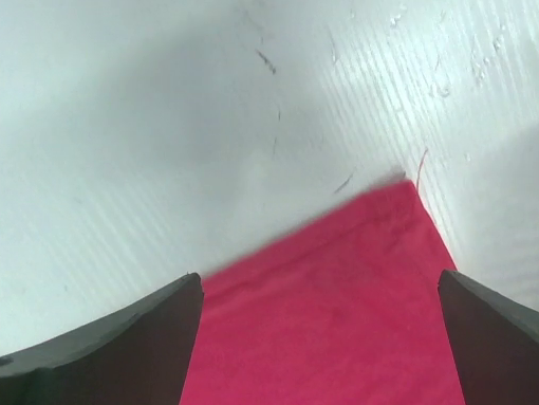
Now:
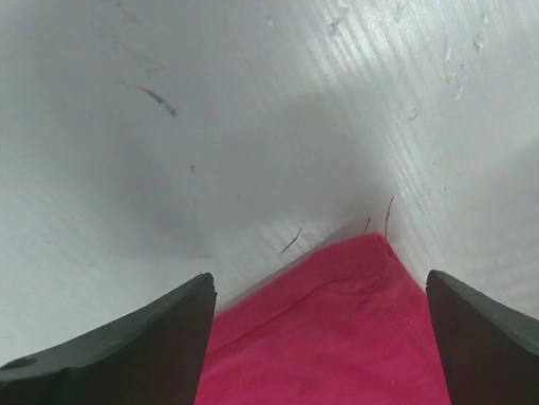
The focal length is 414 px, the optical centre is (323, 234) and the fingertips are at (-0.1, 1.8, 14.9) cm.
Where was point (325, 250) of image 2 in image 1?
[369, 193]
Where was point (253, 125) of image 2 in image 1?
[328, 88]
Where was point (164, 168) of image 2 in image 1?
[259, 113]
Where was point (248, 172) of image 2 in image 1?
[319, 124]
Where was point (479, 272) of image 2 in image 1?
[486, 231]
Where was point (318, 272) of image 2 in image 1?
[361, 212]
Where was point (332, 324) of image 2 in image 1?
[367, 259]
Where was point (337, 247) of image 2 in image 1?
[379, 192]
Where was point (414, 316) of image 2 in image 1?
[433, 263]
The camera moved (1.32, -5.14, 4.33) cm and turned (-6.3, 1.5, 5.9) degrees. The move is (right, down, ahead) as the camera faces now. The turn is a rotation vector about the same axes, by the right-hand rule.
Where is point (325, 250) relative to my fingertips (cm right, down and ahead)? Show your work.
In image 1: (369, 193)
Lens distortion: small
Corrected for the turn = (369, 193) rotated by (6.3, -1.5, -5.9) degrees = (352, 143)
Shift in y = 143 - 250 = -107 px
Pixels from centre = 143 - 234 = -91 px
Depth = (focal length × move down - pixels from centre × move ahead) / shift = (414 × (-5.14) - (-91) × 4.33) / (-107) = (-2127.96 - (-394.03)) / (-107) = -1733.93 / (-107) = 16.2 cm
Right of the camera = (x - centre x) × depth / focal length = (325 - 323) × 16.2 / 414 = 0.1 cm
Down from the camera = (y - centre y) × depth / focal length = (250 - 234) × 16.2 / 414 = 0.6 cm
Offset = (right, down, depth) - fingertips = (0.1, 0.6, 16.2) - (-0.1, 1.8, 14.9) = (0.2, -1.2, 1.3) cm
Between the fingers? no
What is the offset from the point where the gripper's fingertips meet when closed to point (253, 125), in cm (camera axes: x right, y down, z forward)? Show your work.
In image 1: (328, 88)
Lens distortion: small
Corrected for the turn = (328, 88) rotated by (6.3, -1.5, -5.9) degrees = (299, 35)
Shift in y = 35 - 125 = -90 px
Pixels from centre = 35 - 234 = -199 px
Depth = (focal length × move down - pixels from centre × move ahead) / shift = (414 × (-5.14) - (-199) × 4.33) / (-90) = (-2127.96 - (-861.67)) / (-90) = -1266.29 / (-90) = 14.1 cm
Right of the camera = (x - centre x) × depth / focal length = (253 - 323) × 14.1 / 414 = -2.4 cm
Down from the camera = (y - centre y) × depth / focal length = (125 - 234) × 14.1 / 414 = -3.7 cm
Offset = (right, down, depth) - fingertips = (-2.4, -3.7, 14.1) - (-0.1, 1.8, 14.9) = (-2.3, -5.5, -0.8) cm
Between the fingers? no
